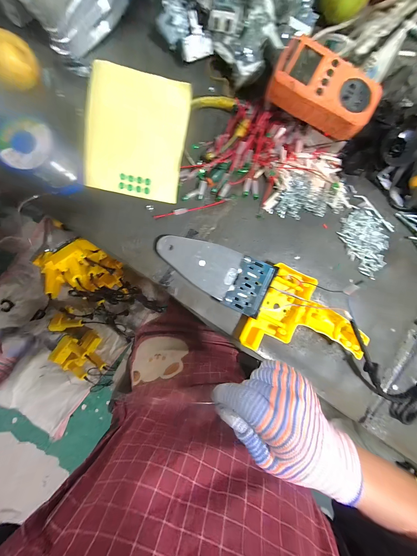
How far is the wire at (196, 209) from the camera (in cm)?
29.5
